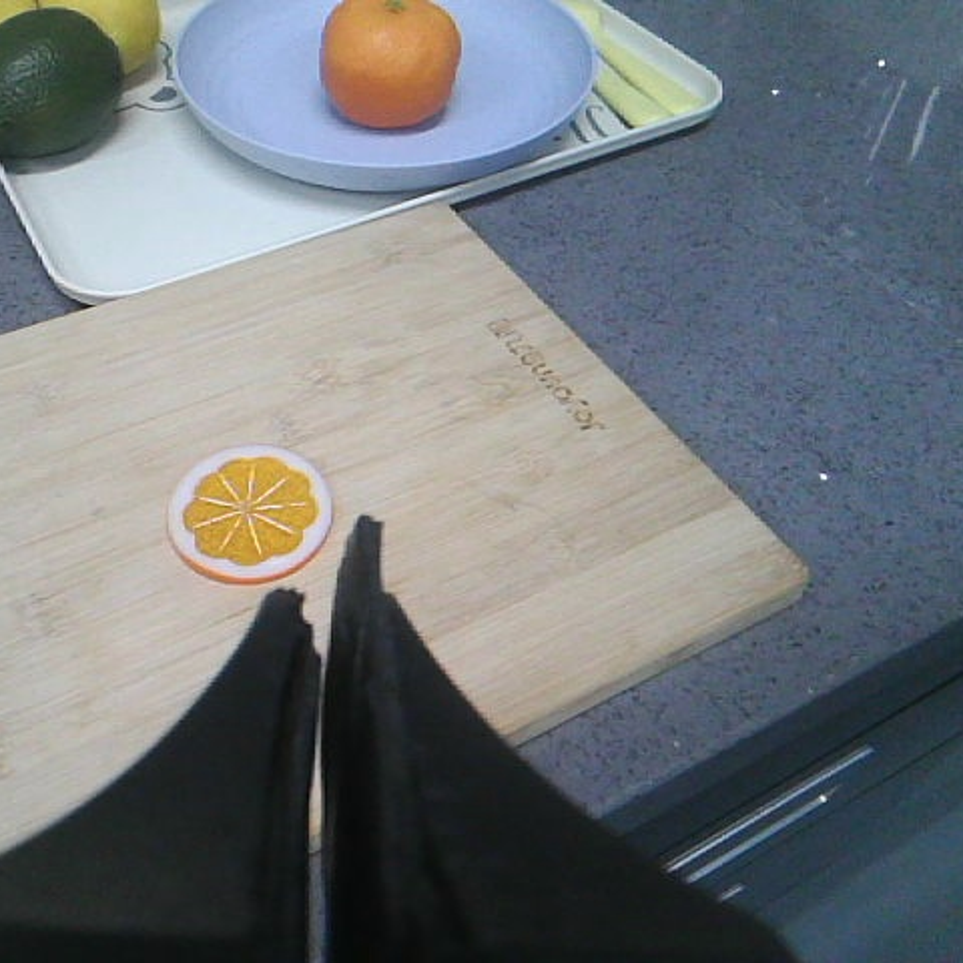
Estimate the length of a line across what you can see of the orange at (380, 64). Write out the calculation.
Actual size ≈ 6.8 cm
Edge pixels: (322, 64), (456, 64)
Size in pixels = 456 - 322 = 134 px
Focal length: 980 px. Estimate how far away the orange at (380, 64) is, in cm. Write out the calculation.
Depth = focal length · actual size / size in pixels = 980 · 6.8 / 134 = 49.7 cm
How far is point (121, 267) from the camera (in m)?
0.459
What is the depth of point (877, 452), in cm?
37.9
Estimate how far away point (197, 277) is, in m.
0.434
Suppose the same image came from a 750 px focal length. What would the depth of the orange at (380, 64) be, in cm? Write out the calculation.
Depth = focal length · actual size / size in pixels = 750 · 6.8 / 134 = 38.1 cm
